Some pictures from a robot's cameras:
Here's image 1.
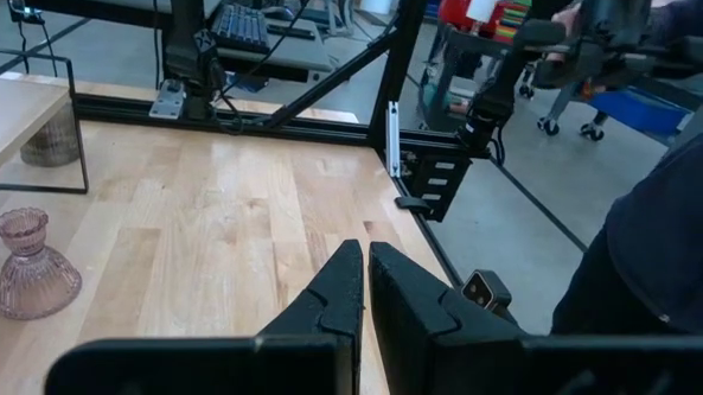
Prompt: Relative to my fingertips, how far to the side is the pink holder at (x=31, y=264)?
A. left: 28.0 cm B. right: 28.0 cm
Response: A

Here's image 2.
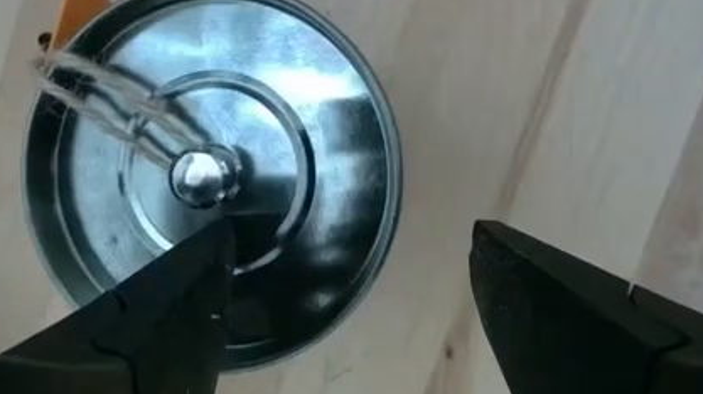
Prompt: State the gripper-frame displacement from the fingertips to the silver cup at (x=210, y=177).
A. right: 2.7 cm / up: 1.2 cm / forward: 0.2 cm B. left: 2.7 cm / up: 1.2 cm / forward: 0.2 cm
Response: B

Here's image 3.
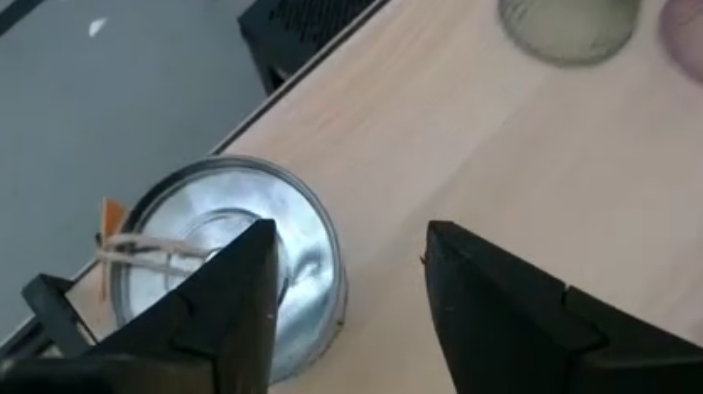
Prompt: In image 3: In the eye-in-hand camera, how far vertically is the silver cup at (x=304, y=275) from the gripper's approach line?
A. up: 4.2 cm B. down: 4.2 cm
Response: B

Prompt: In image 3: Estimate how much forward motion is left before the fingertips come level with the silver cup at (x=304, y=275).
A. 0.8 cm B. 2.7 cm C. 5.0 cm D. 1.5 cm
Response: C

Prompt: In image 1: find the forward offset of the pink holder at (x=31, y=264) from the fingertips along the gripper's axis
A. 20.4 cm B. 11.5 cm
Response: A

